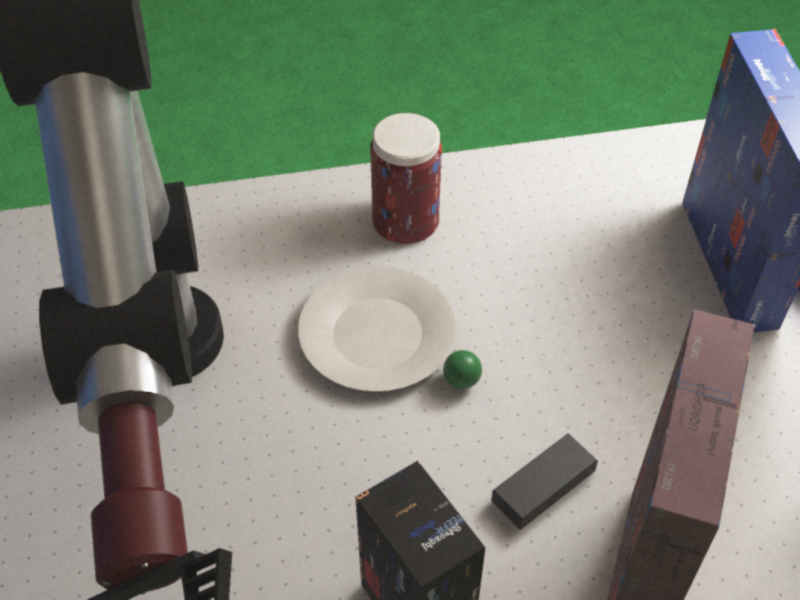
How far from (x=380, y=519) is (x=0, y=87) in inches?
94.56

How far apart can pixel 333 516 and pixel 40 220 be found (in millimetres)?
560

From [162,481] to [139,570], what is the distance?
72 millimetres

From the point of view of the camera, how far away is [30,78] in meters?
0.781

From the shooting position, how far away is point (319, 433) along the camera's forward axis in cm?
114.1

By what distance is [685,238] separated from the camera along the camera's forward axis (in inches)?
51.89

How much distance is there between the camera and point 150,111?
283.8 cm

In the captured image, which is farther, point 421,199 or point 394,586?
point 421,199

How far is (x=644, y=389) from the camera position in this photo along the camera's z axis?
1.176m

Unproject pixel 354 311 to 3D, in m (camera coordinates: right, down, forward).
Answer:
(-0.053, 0.013, 1.241)

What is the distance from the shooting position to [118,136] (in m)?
0.806

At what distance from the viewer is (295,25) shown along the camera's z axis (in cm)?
307.3

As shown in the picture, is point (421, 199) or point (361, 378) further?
point (421, 199)

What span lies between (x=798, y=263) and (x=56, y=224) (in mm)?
754

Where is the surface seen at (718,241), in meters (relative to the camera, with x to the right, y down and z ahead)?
(0.370, -0.068, 1.250)

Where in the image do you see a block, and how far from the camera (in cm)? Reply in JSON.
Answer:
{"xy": [544, 481], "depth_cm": 107.7}

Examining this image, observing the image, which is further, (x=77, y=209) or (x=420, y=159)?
(x=420, y=159)

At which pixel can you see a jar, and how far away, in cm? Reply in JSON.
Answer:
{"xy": [405, 178], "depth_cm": 122.0}

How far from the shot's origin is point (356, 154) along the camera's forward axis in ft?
8.965
